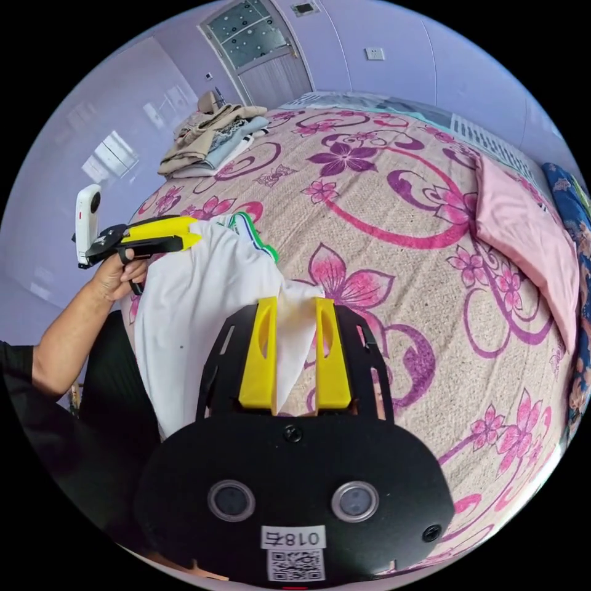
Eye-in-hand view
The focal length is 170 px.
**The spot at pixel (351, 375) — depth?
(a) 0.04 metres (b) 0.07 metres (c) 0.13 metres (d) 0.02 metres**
b

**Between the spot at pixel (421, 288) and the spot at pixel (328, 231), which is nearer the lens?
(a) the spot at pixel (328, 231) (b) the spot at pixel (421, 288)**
b

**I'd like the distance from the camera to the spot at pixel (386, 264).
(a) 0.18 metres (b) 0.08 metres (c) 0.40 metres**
a

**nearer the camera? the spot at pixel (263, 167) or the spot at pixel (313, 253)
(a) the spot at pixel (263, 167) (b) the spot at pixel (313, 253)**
b

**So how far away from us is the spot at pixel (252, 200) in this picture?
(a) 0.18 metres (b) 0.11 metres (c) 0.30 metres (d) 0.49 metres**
c

